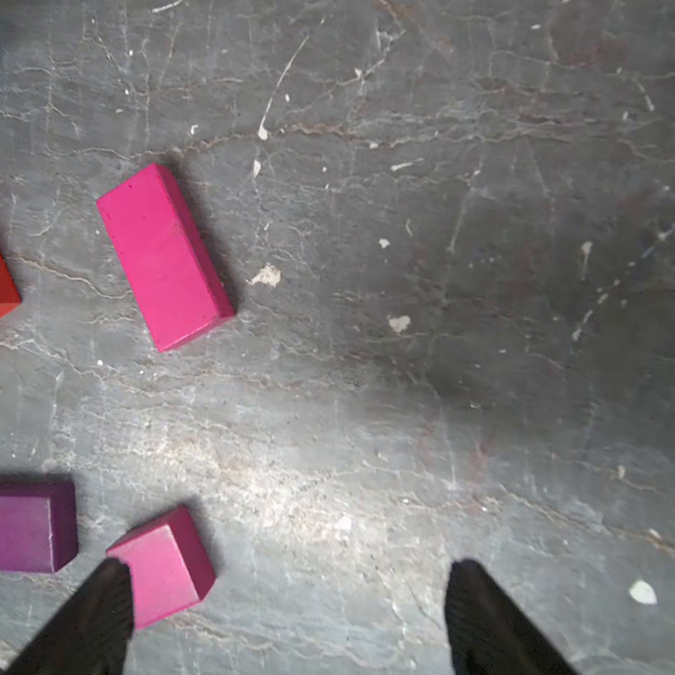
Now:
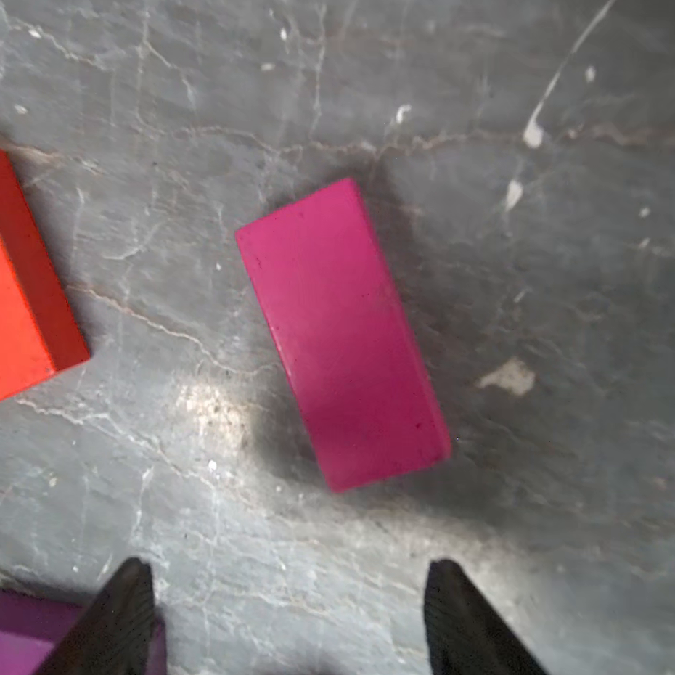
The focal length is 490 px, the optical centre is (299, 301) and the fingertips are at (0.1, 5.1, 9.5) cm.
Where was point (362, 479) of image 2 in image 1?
[176, 341]
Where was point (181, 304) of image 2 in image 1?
[76, 259]
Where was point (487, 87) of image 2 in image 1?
[236, 110]
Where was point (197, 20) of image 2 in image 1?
[78, 88]
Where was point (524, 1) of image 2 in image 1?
[249, 62]
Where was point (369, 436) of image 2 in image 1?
[177, 312]
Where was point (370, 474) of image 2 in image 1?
[180, 336]
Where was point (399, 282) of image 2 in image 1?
[198, 225]
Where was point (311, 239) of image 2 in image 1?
[137, 200]
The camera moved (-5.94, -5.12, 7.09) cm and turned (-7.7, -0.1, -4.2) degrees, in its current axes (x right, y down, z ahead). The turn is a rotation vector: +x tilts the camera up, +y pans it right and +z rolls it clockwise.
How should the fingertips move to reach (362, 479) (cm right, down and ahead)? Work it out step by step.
In image 1: (176, 341)
Lens distortion: small
Corrected for the turn = (176, 341) rotated by (7.7, 0.1, 4.2) degrees = (177, 266)
Parallax in y = 266 - 479 = -213 px
Pixels from centre = 266 - 301 = -35 px
Depth = (focal length * move down - pixels from centre * move ahead) / parallax = (490 * (-5.12) - (-35) * 7.09) / (-213) = (-2508.8 - (-248.15)) / (-213) = -2260.65 / (-213) = 10.6 cm
Right of the camera ~ 1.4 cm
Down from the camera ~ 3.6 cm
From the fingertips = (right, down, depth) - fingertips = (1.4, 3.6, 10.6) - (0.1, 5.1, 9.5) = (1.3, -1.5, 1.1) cm
Between the fingers? no
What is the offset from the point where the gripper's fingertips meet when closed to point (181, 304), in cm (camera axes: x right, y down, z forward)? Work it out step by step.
In image 1: (76, 259)
Lens distortion: small
Corrected for the turn = (76, 259) rotated by (7.7, 0.1, 4.2) degrees = (78, 175)
Parallax in y = 175 - 304 = -129 px
Pixels from centre = 175 - 301 = -126 px
Depth = (focal length * move down - pixels from centre * move ahead) / parallax = (490 * (-5.12) - (-126) * 7.09) / (-129) = (-2508.8 - (-893.34)) / (-129) = -1615.46 / (-129) = 12.5 cm
Right of the camera = (x - centre x) * depth / focal length = (181 - 299) * 12.5 / 490 = -3.0 cm
Down from the camera = (y - centre y) * depth / focal length = (304 - 301) * 12.5 / 490 = 0.1 cm
From the fingertips = (right, down, depth) - fingertips = (-3.0, 0.1, 12.5) - (0.1, 5.1, 9.5) = (-3.1, -5.0, 3.0) cm
Between the fingers? no
